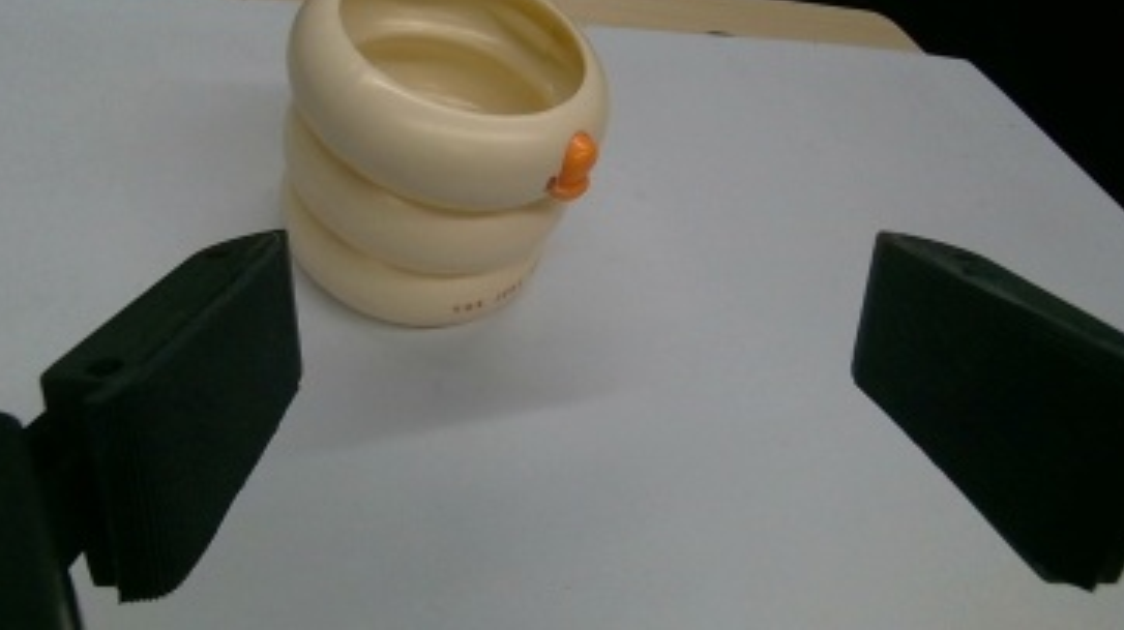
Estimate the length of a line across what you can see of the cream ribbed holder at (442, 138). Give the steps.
Real size ≈ 10.0 cm
Edges: (283, 136), (597, 149)
Apparent size = √((597 − 283)² + (149 − 136)²) = 314 px
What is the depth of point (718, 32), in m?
0.52
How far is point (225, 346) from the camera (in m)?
0.08
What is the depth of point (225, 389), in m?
0.08
